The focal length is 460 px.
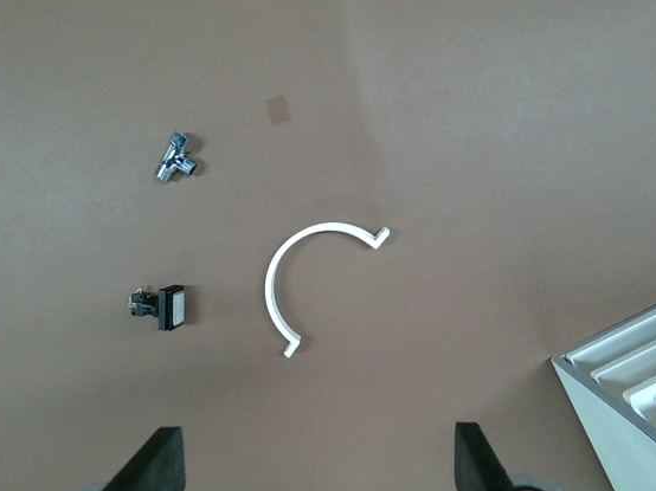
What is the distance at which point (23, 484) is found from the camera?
607 millimetres

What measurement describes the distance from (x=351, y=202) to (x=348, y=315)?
140mm

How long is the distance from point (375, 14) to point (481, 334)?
40.8cm

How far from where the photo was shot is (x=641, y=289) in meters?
0.56

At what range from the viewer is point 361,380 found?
1.916 feet

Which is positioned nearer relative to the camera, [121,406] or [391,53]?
[391,53]

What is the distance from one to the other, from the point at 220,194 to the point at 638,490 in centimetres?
58.5

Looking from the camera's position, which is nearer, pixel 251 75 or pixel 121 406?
pixel 251 75

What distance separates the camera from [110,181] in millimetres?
562

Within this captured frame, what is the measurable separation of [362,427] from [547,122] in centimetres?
44.8

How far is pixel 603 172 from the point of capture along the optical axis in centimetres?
54.8

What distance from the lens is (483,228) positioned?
559 millimetres

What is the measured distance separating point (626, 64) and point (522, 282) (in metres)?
0.29

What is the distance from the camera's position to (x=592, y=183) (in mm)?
550

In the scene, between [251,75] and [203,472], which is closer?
[251,75]

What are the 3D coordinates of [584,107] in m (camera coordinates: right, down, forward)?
(0.309, -0.167, 0.541)

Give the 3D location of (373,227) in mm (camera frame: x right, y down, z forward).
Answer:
(56, -21, 562)

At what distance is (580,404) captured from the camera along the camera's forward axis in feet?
1.76

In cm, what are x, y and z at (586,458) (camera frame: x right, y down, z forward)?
(35.0, 28.8, 59.0)

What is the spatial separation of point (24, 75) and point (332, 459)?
1.967 feet

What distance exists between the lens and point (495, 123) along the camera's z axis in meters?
0.55
